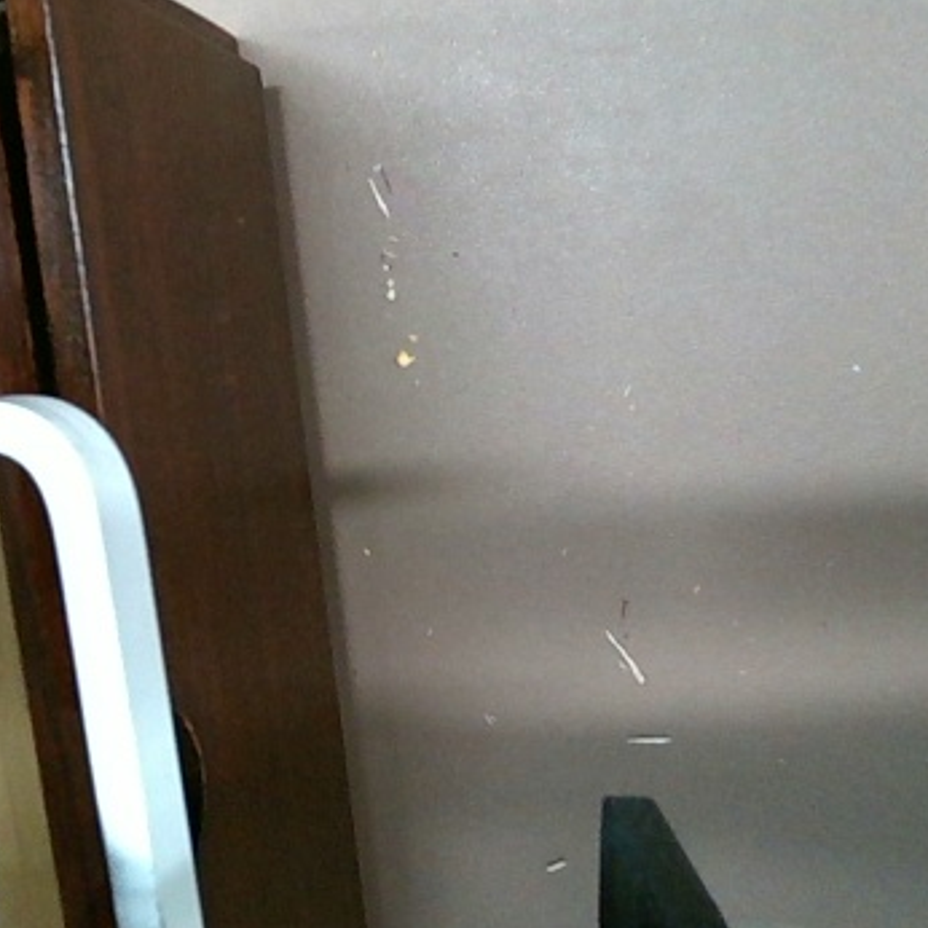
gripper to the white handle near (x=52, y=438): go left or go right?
Left
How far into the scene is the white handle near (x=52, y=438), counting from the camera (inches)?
5.7 in
